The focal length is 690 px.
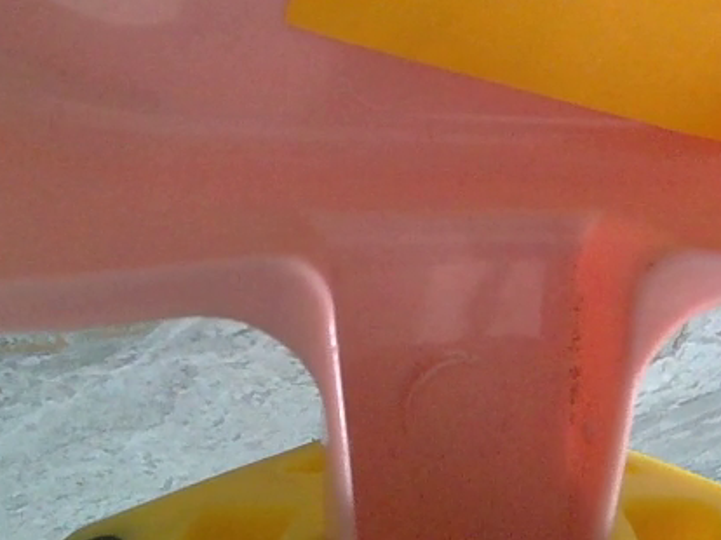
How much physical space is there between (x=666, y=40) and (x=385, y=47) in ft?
0.107

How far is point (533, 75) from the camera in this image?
75 millimetres

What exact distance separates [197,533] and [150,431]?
0.077 metres

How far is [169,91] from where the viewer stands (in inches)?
3.17

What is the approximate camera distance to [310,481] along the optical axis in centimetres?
7.7

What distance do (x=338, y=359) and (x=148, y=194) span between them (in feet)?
0.081

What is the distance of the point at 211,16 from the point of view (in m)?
0.078

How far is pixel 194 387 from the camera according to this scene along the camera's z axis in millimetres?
136

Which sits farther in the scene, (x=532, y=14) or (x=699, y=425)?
(x=699, y=425)

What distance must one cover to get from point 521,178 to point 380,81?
0.023 meters

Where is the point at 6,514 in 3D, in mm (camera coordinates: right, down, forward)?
(-74, 51, 157)

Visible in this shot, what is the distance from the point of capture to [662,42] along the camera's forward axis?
2.90 inches

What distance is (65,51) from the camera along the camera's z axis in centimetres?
8.0

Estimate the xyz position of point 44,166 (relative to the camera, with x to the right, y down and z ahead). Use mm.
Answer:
(-31, -10, 70)

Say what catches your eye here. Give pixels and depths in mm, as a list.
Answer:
- handle [472,424]: 58 mm

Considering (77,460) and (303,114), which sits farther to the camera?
(77,460)

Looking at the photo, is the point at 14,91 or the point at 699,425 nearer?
the point at 14,91

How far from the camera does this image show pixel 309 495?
75 millimetres
